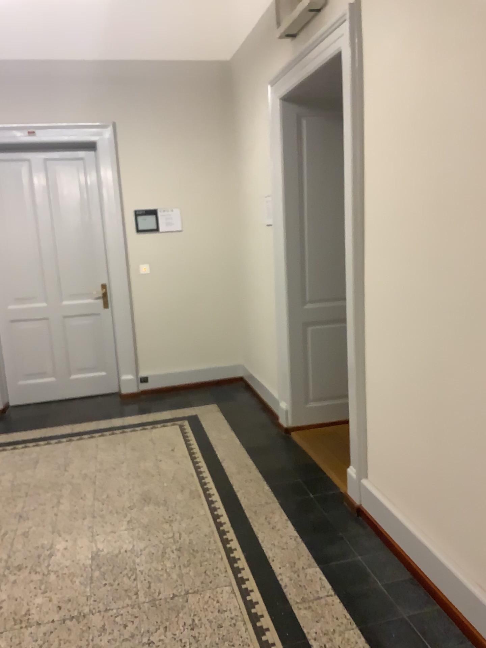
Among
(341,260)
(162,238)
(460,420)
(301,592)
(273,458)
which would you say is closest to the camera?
(460,420)

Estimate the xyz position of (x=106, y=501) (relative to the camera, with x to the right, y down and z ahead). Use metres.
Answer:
(-0.78, 1.06, 3.12)

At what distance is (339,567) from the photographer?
2.41 m

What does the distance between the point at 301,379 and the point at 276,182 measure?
1410mm

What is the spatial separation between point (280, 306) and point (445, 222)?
6.40ft

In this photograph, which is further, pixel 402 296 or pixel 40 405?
pixel 40 405

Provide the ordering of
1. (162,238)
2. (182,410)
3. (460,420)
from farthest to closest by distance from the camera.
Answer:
(162,238) → (182,410) → (460,420)

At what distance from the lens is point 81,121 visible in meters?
4.80

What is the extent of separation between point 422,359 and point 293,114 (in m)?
2.12

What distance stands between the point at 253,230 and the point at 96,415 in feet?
6.71

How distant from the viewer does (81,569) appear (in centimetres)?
251

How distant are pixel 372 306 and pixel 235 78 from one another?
3.02 meters

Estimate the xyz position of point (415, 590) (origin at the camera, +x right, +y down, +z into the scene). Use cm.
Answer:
(71, 112, 223)

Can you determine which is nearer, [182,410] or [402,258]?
[402,258]

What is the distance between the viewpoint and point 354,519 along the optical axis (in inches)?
110

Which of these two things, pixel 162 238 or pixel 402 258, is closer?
pixel 402 258

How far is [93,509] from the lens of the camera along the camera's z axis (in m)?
3.04

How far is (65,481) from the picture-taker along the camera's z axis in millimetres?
3400

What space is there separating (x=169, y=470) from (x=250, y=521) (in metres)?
0.84

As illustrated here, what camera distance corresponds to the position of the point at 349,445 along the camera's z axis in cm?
294

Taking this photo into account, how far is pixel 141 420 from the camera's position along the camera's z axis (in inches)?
175

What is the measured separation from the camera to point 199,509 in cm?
298

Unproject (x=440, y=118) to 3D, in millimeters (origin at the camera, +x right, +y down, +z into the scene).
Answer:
(711, -709, 1946)
